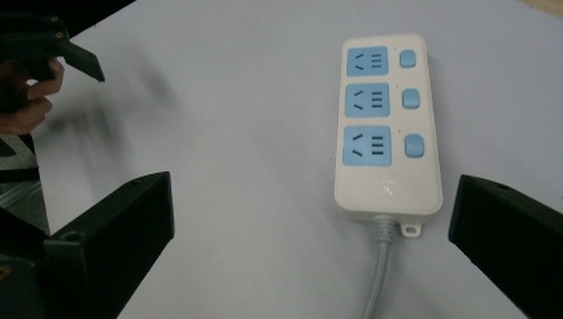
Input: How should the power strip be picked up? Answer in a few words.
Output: By its body, not the cord
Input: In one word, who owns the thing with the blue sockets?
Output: Unknown
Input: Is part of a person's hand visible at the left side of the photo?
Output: Yes, part of a hand can be seen at the left edge.
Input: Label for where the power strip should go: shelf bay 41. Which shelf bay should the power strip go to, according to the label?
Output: The power strip should go to shelf bay 41.
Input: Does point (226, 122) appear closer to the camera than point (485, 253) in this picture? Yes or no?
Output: No
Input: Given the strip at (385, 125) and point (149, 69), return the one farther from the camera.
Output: The more distant is point (149, 69).
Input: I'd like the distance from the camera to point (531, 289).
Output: The camera is 6.8 cm from point (531, 289).
